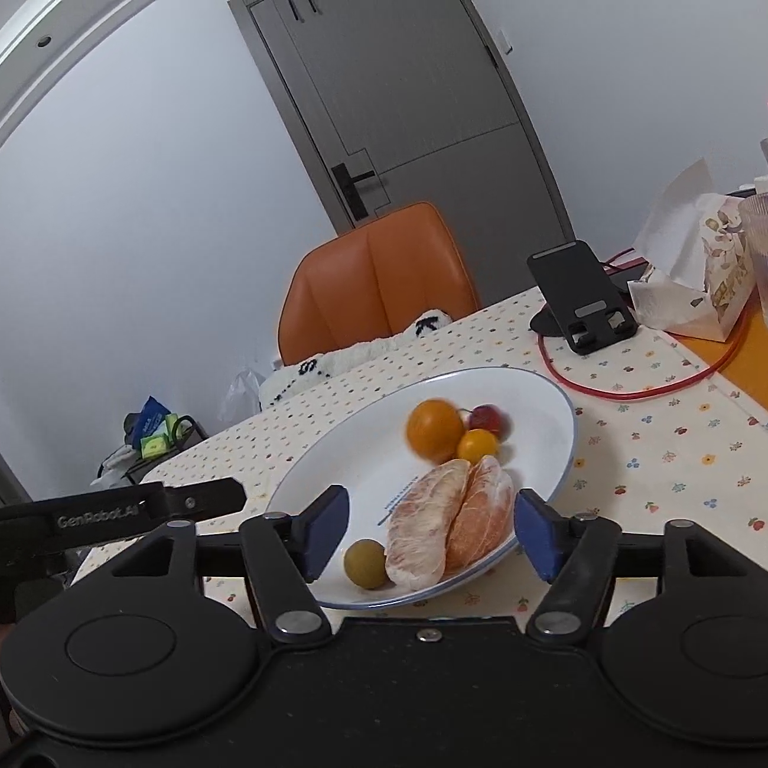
the tissue box near x=667, y=305 → the small orange fruit near x=434, y=425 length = 20 cm
the small orange fruit near x=434, y=425 est. width = 4 cm
shallower of the brown round fruit near x=365, y=569 and the tissue box = The brown round fruit
